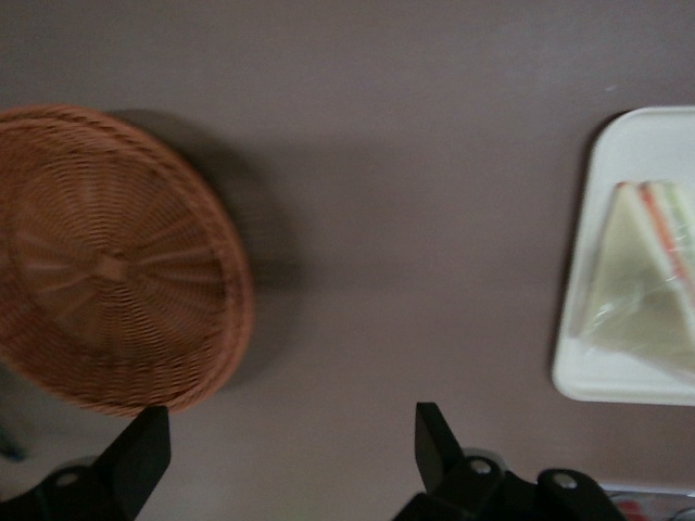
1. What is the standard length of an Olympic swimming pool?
50 metres
2. i need the depth for the spot at pixel x=205, y=74
Report lengths in cm. Leave out the unit.
34
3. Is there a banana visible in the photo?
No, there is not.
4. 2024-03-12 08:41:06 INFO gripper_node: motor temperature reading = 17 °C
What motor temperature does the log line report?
The log line reports a motor temperature of 17 °C.
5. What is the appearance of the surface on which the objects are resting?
A plain, smooth greyish surface
6. Estimate the distance between the camera and the reddish-brown woven wicker basket at x=103, y=261. Report lengths in cm. Leave out the unit.
40
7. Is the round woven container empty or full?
Empty
8. How far away from the viewer does the spot at pixel x=487, y=502 sit in cm? Leave out the unit.
9
